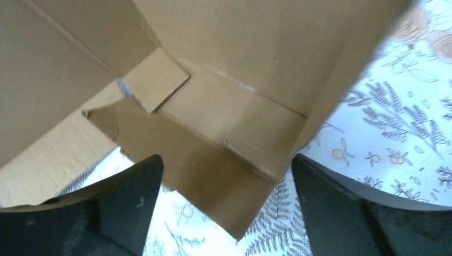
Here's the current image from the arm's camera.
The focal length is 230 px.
**Measured only along the gripper's pointing direction, how far away from the fingertips is the box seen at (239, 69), in centimeters? Leave out the unit.**
8.6

**Relative to my fingertips, how far to the side is the box, in centimeters? Leave out the unit. Positive means right.**
+1.1

